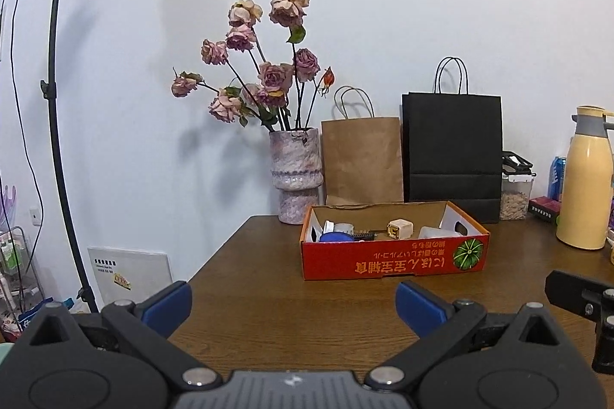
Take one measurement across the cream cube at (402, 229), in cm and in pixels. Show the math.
True size ≈ 6.0 cm
Opposite edges: (386, 229), (413, 229)
Size in the image = 413 - 386 = 27 px
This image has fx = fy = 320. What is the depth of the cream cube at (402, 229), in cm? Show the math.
Depth = focal length * true size / size in the image = 320 * 6.0 / 27 = 71.1 cm
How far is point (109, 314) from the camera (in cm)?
8.0
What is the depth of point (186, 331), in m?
0.401
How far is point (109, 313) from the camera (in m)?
0.081
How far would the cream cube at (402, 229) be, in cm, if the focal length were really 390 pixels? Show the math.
Depth = focal length * true size / size in the image = 390 * 6.0 / 27 = 86.7 cm
